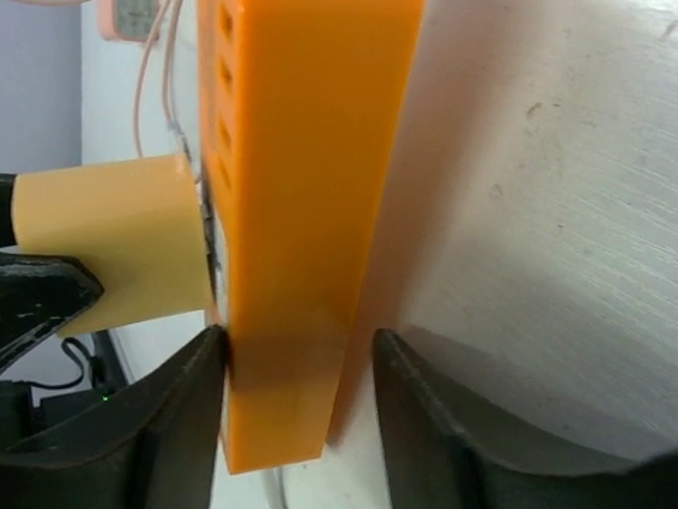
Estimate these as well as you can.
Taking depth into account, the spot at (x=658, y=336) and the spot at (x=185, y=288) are 4 inches apart.
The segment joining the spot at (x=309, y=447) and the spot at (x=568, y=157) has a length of 4 inches.
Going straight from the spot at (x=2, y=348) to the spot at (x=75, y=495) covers 4 inches.
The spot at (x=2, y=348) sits 5 inches from the camera.
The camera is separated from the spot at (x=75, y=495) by 2 inches.
